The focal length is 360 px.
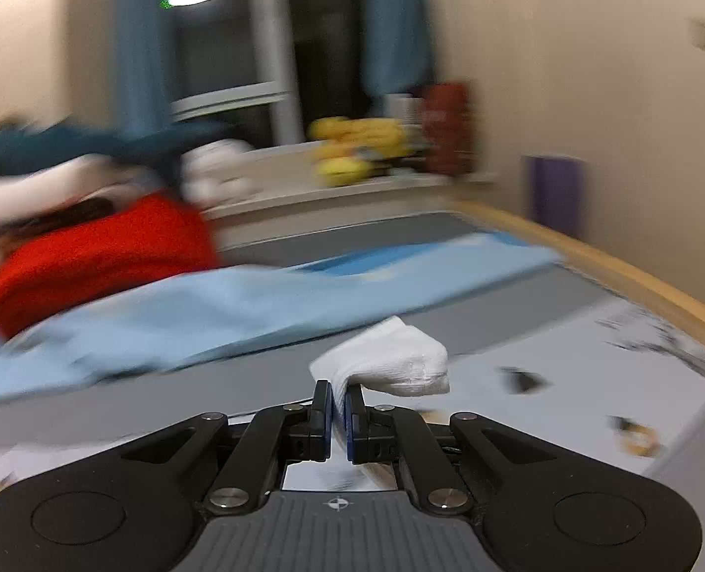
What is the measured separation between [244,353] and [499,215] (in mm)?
878

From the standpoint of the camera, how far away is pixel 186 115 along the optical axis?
1.718 m

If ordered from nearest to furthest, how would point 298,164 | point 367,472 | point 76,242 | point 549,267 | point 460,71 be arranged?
point 367,472, point 76,242, point 549,267, point 460,71, point 298,164

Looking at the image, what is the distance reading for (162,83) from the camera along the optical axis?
4.711 feet

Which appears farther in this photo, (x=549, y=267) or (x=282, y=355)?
(x=549, y=267)

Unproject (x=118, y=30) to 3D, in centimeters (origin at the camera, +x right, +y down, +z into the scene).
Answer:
(-111.1, -126.5, 120.4)

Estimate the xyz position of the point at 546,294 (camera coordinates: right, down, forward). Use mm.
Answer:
(384, 14, 666)

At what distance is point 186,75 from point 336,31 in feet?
2.845

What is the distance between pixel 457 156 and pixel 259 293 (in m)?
0.942

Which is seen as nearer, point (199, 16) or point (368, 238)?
point (368, 238)

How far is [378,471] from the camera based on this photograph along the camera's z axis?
348 millimetres

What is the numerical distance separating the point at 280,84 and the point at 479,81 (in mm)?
1066

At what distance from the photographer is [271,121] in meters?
1.879

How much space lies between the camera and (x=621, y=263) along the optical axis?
674 mm

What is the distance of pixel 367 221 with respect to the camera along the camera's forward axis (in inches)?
49.16

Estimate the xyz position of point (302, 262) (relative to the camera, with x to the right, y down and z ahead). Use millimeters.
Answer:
(-126, -61, 937)

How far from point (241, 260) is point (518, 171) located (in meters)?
1.019

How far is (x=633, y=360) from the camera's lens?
0.437 meters

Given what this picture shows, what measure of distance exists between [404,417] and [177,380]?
1.722ft

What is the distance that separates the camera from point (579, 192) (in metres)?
1.068

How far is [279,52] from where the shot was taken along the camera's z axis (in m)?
1.729

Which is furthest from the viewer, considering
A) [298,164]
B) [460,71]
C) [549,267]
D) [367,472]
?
[298,164]

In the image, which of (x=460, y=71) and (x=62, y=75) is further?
(x=460, y=71)
